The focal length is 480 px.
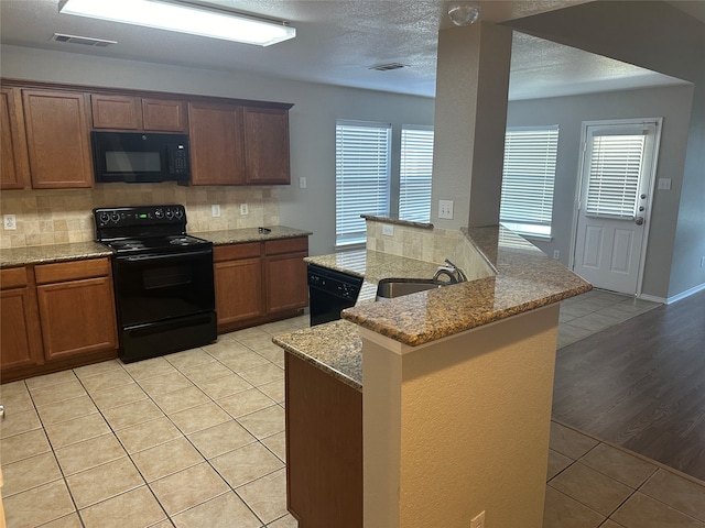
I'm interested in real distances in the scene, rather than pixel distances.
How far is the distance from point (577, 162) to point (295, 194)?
3.62 m

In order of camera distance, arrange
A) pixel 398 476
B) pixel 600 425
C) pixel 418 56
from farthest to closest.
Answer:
1. pixel 418 56
2. pixel 600 425
3. pixel 398 476

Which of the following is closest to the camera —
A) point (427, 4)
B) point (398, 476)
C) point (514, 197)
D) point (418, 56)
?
point (398, 476)

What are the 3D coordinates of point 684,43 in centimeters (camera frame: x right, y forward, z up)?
(311, 446, 207)

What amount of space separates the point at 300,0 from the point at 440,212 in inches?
57.3

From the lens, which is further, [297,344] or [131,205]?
[131,205]

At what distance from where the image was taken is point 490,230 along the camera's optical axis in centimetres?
284

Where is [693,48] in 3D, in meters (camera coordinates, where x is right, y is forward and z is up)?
(3.32, 4.62, 2.09)

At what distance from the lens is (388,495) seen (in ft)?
4.23

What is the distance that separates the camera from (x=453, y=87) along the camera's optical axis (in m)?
2.84

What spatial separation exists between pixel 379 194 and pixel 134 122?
10.3 ft

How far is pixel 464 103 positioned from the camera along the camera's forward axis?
9.20 feet

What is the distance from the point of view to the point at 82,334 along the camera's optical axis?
3.60m

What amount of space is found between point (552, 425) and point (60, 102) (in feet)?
13.4

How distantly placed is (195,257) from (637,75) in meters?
4.40

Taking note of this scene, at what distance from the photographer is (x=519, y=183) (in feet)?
22.2

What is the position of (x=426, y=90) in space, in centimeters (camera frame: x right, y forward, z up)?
(90, 577, 210)

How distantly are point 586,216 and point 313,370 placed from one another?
5.42 metres

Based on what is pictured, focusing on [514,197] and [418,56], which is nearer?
[418,56]

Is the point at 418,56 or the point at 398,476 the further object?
the point at 418,56

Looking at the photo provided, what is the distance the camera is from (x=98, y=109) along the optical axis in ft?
12.1

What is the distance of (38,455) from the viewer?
2.59 meters

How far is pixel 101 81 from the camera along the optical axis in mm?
3914
